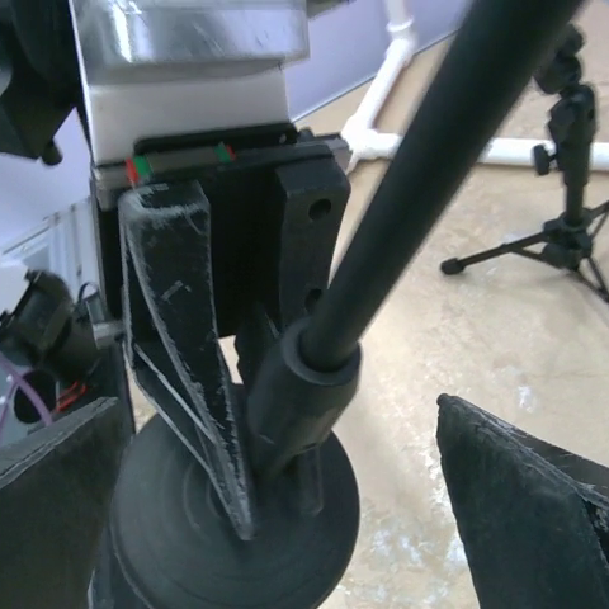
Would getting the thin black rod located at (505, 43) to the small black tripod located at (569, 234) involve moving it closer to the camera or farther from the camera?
farther
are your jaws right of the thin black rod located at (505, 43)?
Nope.
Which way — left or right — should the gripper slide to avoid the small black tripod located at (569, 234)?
left
